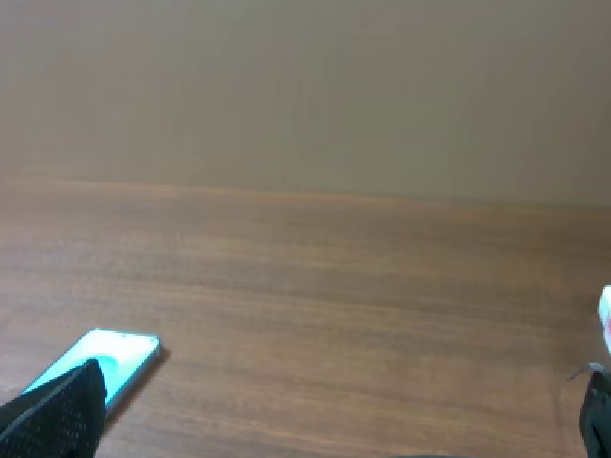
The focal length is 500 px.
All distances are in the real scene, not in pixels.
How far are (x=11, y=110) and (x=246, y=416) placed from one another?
0.622m

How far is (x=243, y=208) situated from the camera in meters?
0.633

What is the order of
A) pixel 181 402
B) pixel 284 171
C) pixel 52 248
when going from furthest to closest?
1. pixel 284 171
2. pixel 52 248
3. pixel 181 402

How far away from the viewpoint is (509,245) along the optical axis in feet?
1.677

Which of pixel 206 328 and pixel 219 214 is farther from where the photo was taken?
pixel 219 214

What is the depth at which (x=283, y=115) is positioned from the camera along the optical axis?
0.630 meters

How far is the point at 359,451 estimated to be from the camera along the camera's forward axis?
0.994 feet

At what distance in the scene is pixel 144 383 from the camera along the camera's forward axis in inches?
14.50

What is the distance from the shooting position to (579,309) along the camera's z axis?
1.343 ft

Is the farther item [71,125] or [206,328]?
[71,125]

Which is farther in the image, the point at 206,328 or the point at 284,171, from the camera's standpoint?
the point at 284,171

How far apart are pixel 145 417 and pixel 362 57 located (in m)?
0.435

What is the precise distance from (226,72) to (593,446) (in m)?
0.603

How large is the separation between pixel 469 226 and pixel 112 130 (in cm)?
49.8

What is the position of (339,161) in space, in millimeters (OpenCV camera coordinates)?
(46, -88, 638)

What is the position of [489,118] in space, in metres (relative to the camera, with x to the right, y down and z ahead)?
(0.218, -0.131, 0.565)

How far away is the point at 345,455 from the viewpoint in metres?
0.302

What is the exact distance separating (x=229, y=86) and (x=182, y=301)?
0.300 meters

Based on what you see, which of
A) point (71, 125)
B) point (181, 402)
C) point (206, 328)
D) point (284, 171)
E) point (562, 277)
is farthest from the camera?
point (71, 125)

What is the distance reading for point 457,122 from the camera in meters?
0.577

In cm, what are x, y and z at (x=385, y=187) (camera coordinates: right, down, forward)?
(10.5, -5.5, 63.9)

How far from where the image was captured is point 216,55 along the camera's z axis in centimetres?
61.6

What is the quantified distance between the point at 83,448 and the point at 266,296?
36.5 cm
